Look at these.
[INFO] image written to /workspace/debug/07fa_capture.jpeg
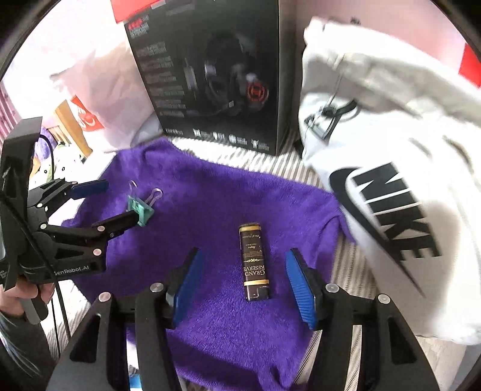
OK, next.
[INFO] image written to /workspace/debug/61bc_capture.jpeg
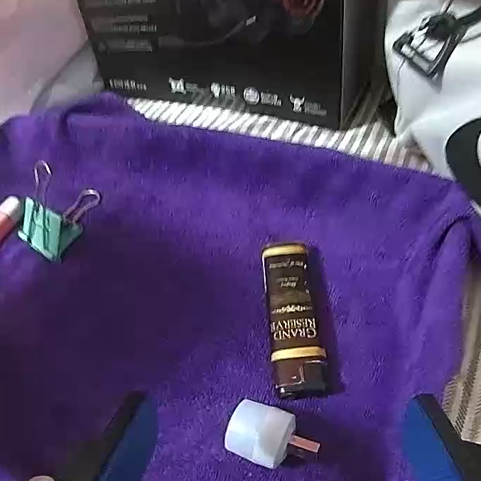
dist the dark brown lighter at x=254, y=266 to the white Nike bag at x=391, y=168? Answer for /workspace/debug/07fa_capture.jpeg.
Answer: 145 millimeters
